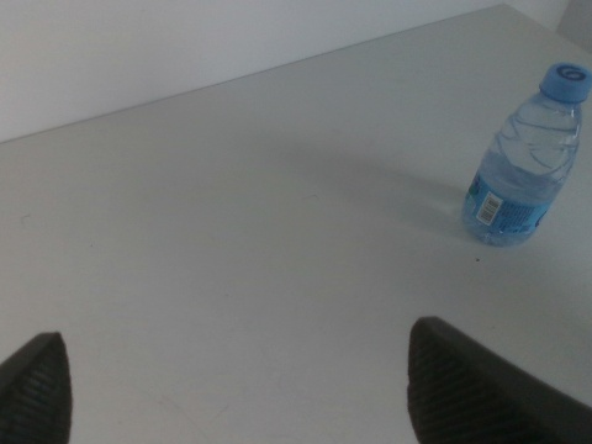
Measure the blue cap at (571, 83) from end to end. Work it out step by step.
True size ≈ 3.2 cm
Opposite edges: (546, 75), (590, 90)
Apparent size = √((590 - 546)² + (90 - 75)²) = 46 px
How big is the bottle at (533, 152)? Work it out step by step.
True size ≈ 16.4 cm
Opposite edges: (481, 240), (584, 68)
Apparent size = √((584 - 481)² + (240 - 68)²) = 200 px
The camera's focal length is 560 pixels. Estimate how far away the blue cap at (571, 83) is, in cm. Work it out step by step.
Depth = focal length · true size / apparent size = 560 · 3.2 / 46 = 39.0 cm
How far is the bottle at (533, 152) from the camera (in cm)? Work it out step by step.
Depth = focal length · true size / apparent size = 560 · 16.4 / 200 = 45.9 cm
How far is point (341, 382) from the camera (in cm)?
41.8
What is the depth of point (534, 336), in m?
0.444
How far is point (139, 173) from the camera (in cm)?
57.6
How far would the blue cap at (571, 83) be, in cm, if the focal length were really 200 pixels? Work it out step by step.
Depth = focal length · true size / apparent size = 200 · 3.2 / 46 = 13.9 cm
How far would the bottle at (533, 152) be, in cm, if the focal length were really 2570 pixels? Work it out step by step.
Depth = focal length · true size / apparent size = 2570 · 16.4 / 200 = 210.7 cm
